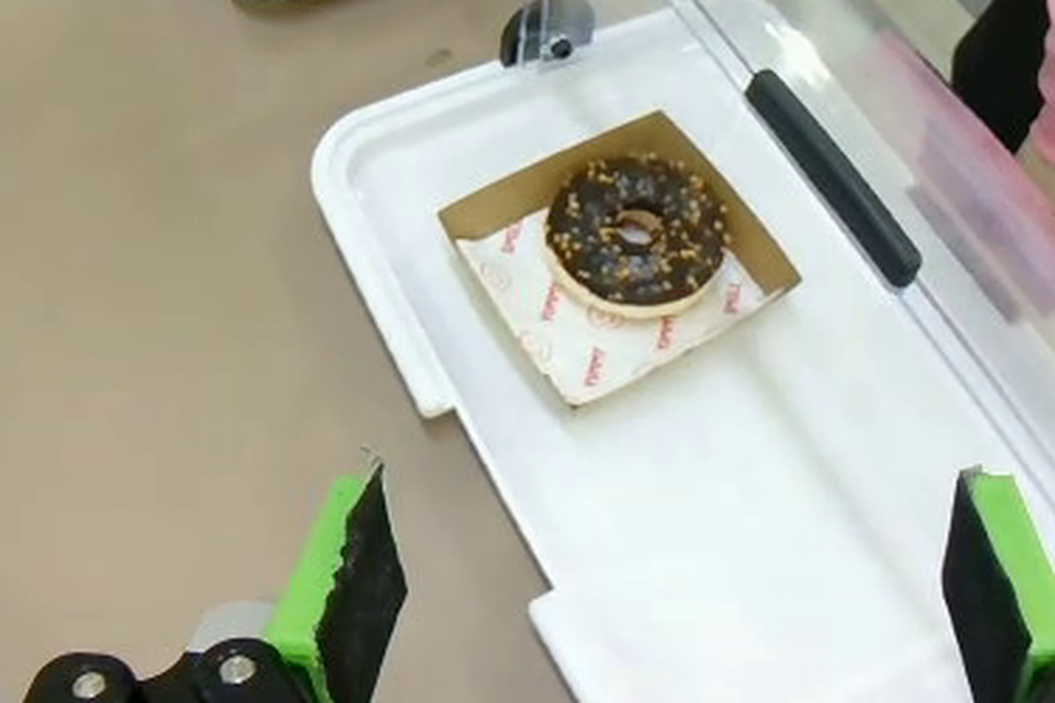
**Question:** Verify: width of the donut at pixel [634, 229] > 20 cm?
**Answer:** No

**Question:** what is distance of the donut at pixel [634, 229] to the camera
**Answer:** Approx. 52.2 cm

